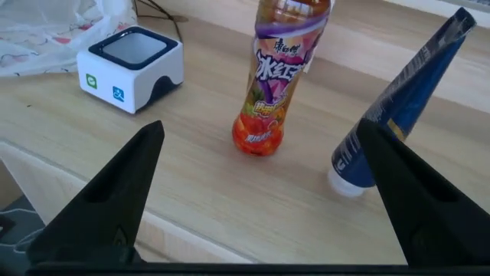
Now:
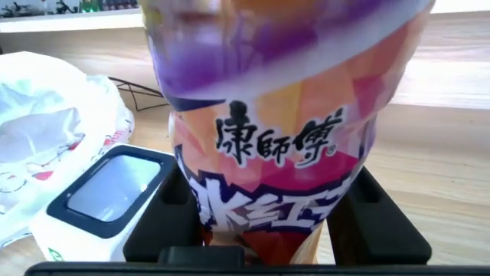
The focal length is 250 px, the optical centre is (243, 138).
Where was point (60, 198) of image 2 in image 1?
[97, 46]
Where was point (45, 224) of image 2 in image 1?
[88, 58]
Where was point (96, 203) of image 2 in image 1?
[122, 54]
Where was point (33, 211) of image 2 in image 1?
[63, 58]
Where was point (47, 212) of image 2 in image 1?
[90, 51]
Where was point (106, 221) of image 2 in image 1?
[131, 63]
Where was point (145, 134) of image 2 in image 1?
hidden
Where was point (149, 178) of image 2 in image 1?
[160, 48]
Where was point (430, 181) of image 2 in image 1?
[334, 105]
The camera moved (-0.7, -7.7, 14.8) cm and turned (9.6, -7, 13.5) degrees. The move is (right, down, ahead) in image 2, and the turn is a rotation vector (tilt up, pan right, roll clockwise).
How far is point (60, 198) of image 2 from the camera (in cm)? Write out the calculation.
Match in image 1: (97, 46)
Lens distortion: small
Without the rotation = (97, 46) rotated by (-9.6, 7, -13.5) degrees = (128, 124)
Parallax in y = 124 - 198 = -74 px
Pixels from centre = 124 - 138 = -14 px
Depth = (focal length × move down - pixels from centre × move ahead) / parallax = (250 × (-7.7) - (-14) × 14.8) / (-74) = (-1925 - (-207.2)) / (-74) = -1717.8 / (-74) = 23.2 cm
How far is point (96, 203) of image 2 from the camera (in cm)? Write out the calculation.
Match in image 1: (122, 54)
Lens distortion: small
Without the rotation = (122, 54) rotated by (-9.6, 7, -13.5) degrees = (151, 125)
Parallax in y = 125 - 203 = -78 px
Pixels from centre = 125 - 138 = -13 px
Depth = (focal length × move down - pixels from centre × move ahead) / parallax = (250 × (-7.7) - (-13) × 14.8) / (-78) = (-1925 - (-192.4)) / (-78) = -1732.6 / (-78) = 22.2 cm
